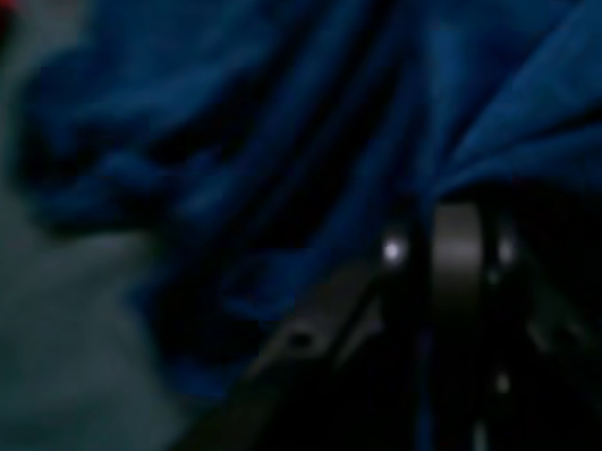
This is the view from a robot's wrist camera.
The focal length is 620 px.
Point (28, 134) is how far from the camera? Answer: Somewhere near 414 mm.
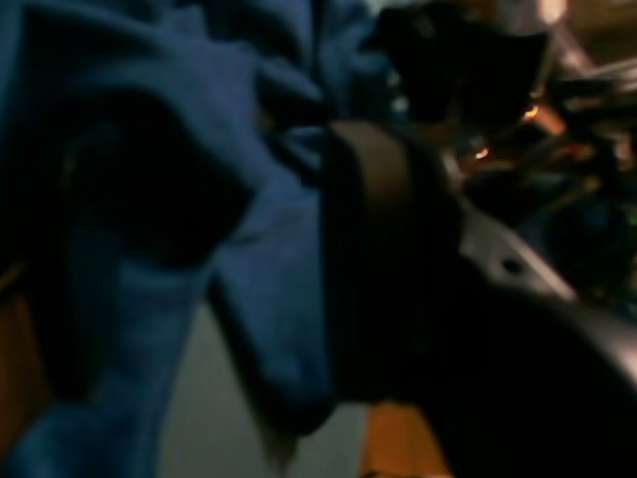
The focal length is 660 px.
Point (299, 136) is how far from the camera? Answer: Somewhere near 297 mm.
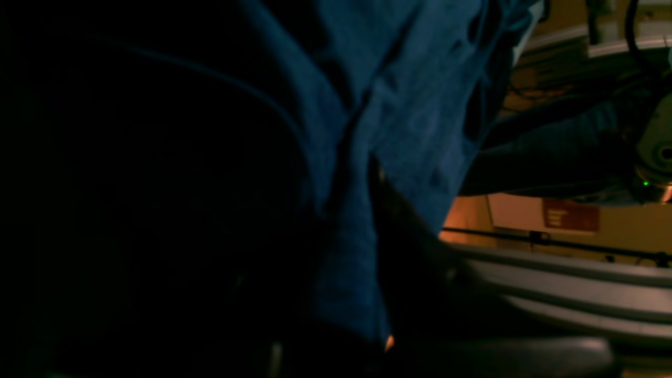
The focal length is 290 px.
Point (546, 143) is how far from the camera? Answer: Somewhere near 722 mm.
